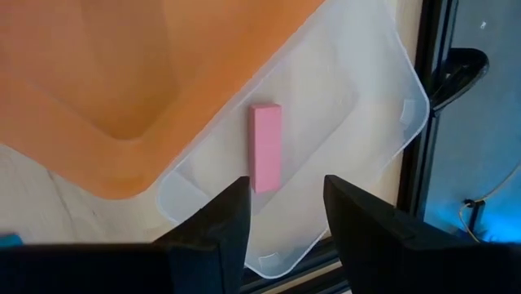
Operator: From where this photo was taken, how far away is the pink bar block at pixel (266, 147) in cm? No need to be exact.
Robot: 22 centimeters.
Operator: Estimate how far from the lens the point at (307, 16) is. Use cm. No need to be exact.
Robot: Roughly 15 centimeters from the viewpoint.
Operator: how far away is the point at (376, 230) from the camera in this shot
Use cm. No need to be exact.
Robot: Somewhere near 7 centimeters.
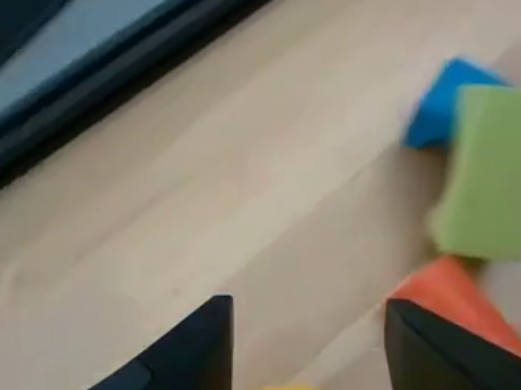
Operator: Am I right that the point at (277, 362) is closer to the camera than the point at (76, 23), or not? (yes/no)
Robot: yes
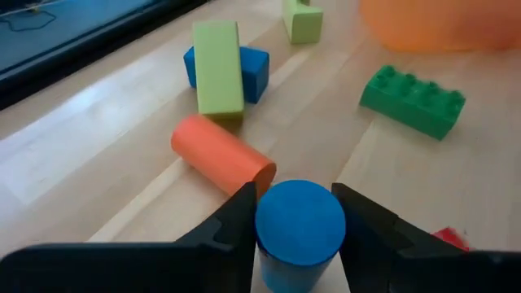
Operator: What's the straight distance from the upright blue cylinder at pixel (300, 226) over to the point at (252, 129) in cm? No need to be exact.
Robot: About 12 centimeters apart.
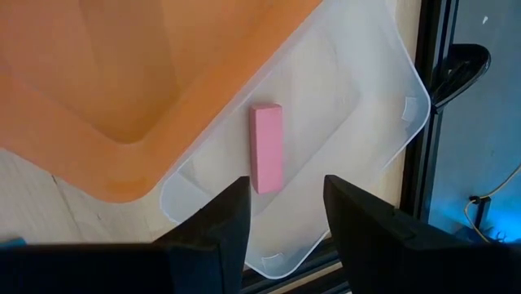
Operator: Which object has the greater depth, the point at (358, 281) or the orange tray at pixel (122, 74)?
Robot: The farther one is the orange tray at pixel (122, 74).
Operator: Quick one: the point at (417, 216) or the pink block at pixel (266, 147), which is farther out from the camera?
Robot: The point at (417, 216) is more distant.
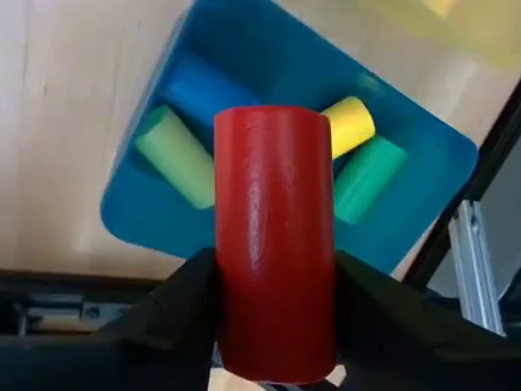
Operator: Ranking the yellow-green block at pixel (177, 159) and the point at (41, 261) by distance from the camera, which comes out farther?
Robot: I'd go with the point at (41, 261).
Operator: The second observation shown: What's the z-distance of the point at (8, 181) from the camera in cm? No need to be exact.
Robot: 23 centimeters from the camera.
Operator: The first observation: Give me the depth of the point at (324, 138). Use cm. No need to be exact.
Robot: That's 26 centimeters.
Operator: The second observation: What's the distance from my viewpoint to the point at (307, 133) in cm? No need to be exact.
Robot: The point at (307, 133) sits about 24 centimeters away.
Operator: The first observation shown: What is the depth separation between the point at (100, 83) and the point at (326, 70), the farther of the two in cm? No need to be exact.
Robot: It's 6 centimeters deeper.
